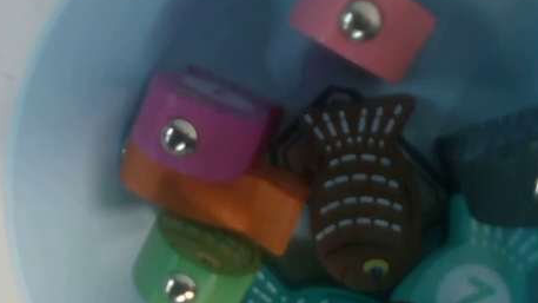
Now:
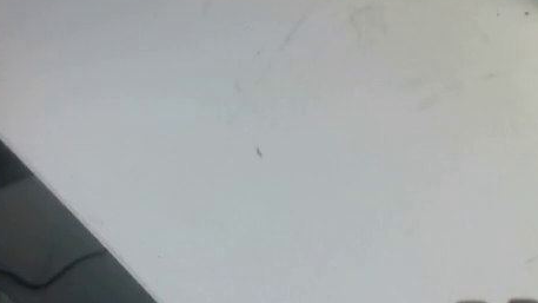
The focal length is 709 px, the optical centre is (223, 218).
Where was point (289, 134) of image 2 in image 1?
out of view
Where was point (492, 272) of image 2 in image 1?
out of view
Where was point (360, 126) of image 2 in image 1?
out of view
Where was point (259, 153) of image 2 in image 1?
out of view
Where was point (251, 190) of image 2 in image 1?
out of view
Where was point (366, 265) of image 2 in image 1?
out of view
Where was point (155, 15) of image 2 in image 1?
out of view
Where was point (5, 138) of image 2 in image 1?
out of view
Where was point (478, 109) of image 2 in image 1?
out of view
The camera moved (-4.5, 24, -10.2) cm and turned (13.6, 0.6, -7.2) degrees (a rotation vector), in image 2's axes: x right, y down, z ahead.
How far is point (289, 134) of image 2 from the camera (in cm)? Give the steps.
Match in image 1: out of view, so can't triangulate
Depth: about 27.6 cm
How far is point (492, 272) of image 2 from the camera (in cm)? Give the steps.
Match in image 1: out of view, so can't triangulate
Depth: about 26.1 cm
